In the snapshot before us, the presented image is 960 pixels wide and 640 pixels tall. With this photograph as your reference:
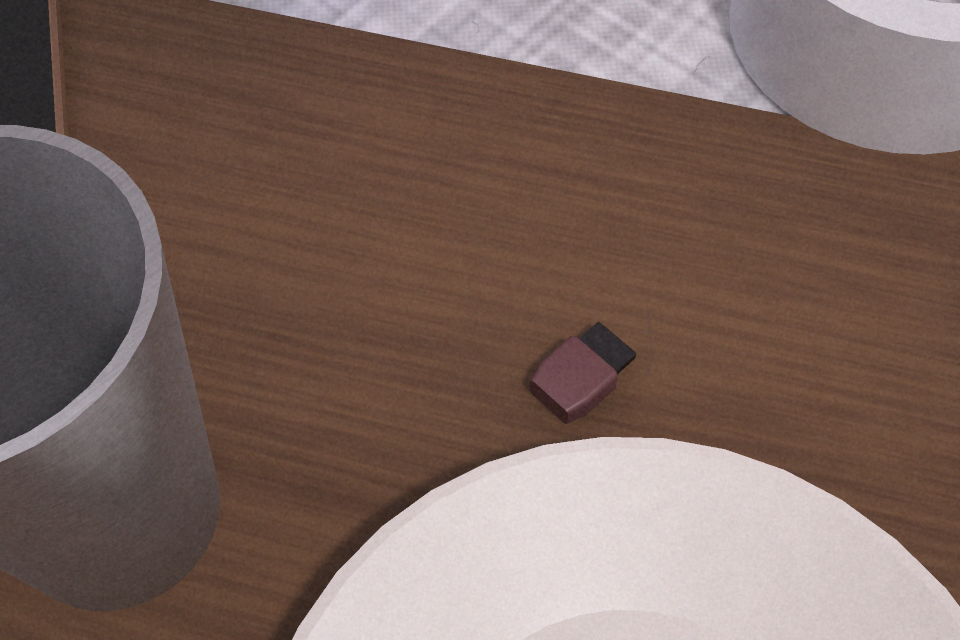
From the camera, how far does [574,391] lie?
0.31m

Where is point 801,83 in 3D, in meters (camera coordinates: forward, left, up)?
(0.356, -0.097, 0.071)

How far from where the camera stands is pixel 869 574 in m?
0.27

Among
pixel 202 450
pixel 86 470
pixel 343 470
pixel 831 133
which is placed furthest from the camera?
pixel 831 133

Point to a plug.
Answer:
[580, 373]

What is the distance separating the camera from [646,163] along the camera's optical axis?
1.179ft

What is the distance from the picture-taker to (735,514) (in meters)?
0.28

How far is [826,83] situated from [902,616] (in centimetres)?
15.8

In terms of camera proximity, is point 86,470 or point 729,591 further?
point 729,591

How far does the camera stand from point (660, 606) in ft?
0.94

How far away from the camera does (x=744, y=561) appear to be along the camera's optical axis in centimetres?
28.3

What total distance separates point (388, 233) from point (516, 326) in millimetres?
49

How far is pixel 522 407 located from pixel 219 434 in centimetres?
8.1

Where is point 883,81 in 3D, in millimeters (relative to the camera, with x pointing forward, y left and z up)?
(337, -115, 68)

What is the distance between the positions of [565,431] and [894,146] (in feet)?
0.45

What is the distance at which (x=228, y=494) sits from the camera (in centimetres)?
30.6

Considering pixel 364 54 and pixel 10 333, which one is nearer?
pixel 10 333

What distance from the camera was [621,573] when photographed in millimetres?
286
